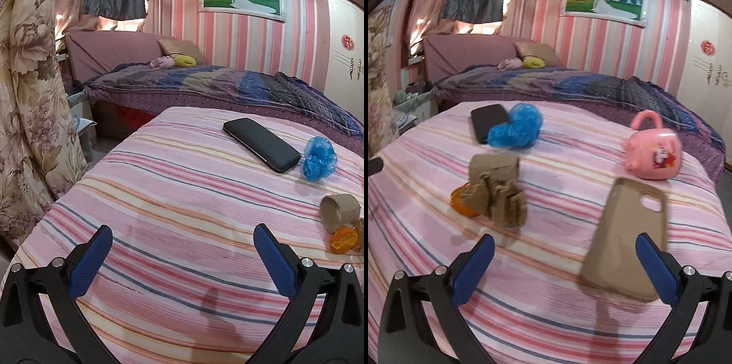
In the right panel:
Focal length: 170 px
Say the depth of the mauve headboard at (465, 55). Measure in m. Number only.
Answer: 1.259
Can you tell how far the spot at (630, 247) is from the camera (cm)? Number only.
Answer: 14.1
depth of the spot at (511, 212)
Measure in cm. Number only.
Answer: 14.0
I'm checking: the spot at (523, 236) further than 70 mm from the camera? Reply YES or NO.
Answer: YES
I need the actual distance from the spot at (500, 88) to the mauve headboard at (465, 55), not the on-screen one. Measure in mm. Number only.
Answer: 1044
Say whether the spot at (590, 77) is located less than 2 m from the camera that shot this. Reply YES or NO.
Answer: YES
